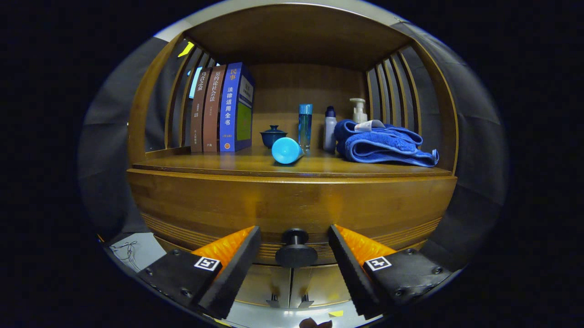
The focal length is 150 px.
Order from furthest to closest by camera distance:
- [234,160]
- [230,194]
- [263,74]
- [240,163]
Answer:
[263,74] > [234,160] > [240,163] > [230,194]

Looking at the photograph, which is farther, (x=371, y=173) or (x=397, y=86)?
(x=397, y=86)

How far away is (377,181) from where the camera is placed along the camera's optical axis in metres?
0.138

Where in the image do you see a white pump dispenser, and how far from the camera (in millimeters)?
(359,110), 375 millimeters

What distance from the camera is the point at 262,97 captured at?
0.431 meters

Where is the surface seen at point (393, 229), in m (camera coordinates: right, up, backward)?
(0.130, -0.091, -0.153)

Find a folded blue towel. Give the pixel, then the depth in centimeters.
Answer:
(383, 145), 19.2 centimeters

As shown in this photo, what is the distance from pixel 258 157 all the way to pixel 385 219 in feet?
0.673

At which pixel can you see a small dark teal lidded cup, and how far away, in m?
[273,135], 0.364 m

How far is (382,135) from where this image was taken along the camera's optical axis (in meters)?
0.196

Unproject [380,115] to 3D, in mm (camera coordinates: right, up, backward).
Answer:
(261, 193, -378)

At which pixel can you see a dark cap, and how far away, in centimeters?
(330, 112), 36.9 centimeters

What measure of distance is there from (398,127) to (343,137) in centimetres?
11.5

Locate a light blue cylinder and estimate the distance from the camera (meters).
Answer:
[286,150], 0.169 meters

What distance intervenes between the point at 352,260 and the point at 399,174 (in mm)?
129

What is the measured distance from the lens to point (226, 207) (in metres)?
0.136

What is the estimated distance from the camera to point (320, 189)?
0.134 meters

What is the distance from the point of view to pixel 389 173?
0.488ft

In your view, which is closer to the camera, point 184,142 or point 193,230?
point 193,230

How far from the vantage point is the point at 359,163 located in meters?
0.202

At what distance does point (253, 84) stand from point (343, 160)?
40.4 cm

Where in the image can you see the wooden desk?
(237,165)

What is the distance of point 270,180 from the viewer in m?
0.133
